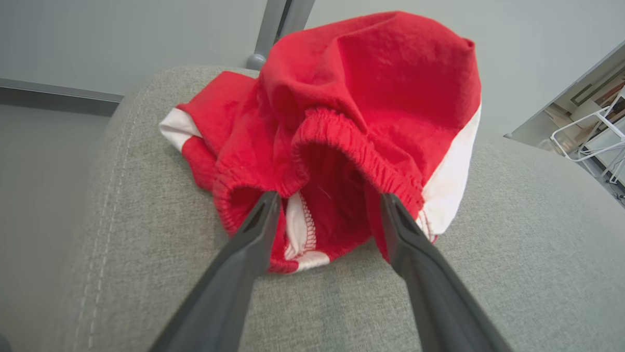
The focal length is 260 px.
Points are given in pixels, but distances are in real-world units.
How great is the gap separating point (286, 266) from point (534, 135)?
3098 mm

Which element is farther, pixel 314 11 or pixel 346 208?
pixel 314 11

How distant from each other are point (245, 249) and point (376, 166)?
0.196 feet

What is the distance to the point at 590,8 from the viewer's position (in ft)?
1.916

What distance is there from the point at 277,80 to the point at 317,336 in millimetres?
124

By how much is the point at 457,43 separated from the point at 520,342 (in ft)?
0.597

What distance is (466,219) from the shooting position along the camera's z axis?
0.202m

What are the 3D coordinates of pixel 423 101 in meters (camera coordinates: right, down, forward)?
(0.064, -0.043, 0.145)

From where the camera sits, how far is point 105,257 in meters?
0.132

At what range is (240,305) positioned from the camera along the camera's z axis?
0.234ft

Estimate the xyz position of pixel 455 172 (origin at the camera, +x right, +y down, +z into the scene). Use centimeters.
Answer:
(8.0, -0.2, 13.9)

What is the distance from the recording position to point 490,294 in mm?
162

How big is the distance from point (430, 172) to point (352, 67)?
7.2 centimetres

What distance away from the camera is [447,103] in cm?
14.3

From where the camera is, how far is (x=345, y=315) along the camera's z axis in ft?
0.429

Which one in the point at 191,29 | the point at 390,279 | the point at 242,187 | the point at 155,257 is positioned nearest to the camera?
the point at 242,187

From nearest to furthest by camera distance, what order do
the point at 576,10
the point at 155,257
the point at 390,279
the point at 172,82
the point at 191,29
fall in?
the point at 155,257
the point at 390,279
the point at 172,82
the point at 191,29
the point at 576,10

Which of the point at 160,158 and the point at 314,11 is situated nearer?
the point at 160,158

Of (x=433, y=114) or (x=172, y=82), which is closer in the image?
(x=433, y=114)

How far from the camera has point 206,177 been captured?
0.480 ft

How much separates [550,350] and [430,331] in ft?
0.576

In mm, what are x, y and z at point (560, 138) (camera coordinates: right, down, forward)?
(2732, -415, 2635)

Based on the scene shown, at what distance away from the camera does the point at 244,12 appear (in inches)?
17.58
